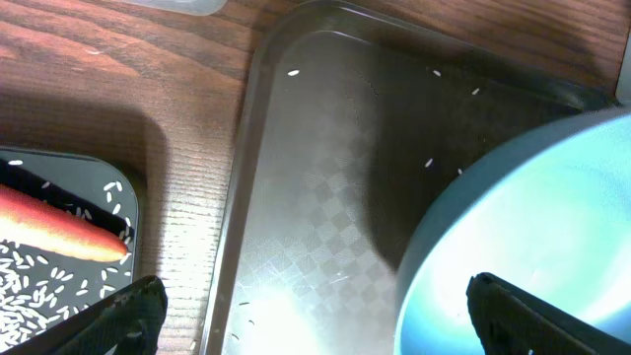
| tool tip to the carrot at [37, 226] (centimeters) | 16 |
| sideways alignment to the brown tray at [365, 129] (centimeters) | 3 right |
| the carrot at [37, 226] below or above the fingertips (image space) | above |
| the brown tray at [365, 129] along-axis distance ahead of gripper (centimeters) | 14 |
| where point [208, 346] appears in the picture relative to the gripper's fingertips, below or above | below |
